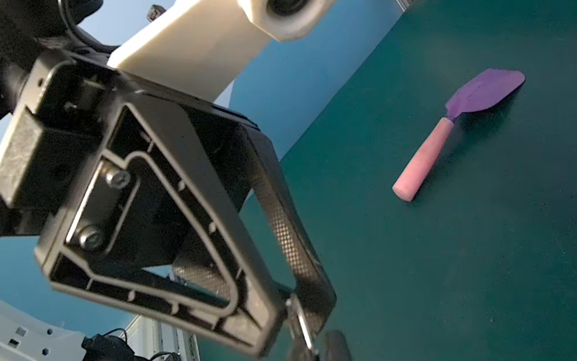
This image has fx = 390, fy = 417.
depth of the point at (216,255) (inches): 5
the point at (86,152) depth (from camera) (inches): 5
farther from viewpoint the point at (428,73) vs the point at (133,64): point at (428,73)
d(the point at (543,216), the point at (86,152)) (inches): 14
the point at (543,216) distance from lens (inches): 13
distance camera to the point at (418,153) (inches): 17
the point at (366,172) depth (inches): 21
